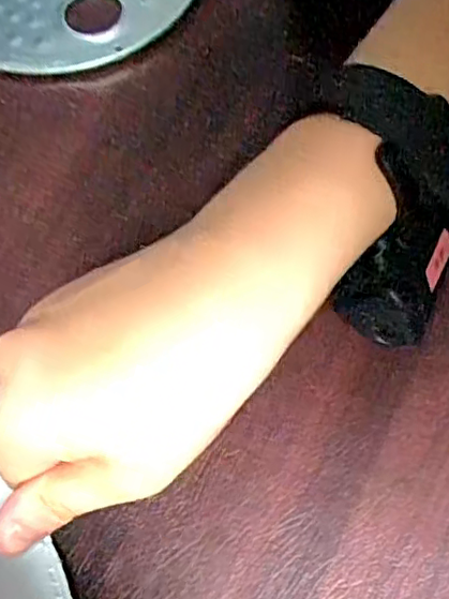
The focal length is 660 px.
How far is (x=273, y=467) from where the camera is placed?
291mm

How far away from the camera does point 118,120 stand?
0.398 meters

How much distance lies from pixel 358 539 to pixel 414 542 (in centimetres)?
2.5

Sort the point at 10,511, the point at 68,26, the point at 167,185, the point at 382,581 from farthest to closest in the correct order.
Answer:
the point at 68,26, the point at 167,185, the point at 382,581, the point at 10,511

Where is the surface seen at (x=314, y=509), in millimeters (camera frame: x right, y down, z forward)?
(39, 93, 281)

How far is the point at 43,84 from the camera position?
16.27 inches

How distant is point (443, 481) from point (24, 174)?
272 millimetres

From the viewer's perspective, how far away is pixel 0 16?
1.442 ft

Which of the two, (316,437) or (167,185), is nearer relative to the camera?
(316,437)

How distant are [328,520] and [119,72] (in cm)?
28.0

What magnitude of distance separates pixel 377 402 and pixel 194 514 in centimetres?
9.9

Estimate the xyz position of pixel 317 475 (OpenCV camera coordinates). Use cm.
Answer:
(4.2, 7.9, 28.7)

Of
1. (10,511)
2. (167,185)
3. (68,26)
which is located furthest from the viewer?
(68,26)

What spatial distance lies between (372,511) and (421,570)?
0.108 feet

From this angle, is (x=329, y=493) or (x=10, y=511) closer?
(x=10, y=511)

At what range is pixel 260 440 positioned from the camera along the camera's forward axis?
0.297m

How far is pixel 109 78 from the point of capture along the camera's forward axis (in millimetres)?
409

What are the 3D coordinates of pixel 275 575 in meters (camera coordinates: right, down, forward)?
(0.021, 0.119, 0.270)

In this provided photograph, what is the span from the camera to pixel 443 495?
276 millimetres

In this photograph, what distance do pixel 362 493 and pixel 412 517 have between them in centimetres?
2.4

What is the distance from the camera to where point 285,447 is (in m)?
0.295

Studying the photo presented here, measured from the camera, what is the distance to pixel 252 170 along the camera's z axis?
228 mm
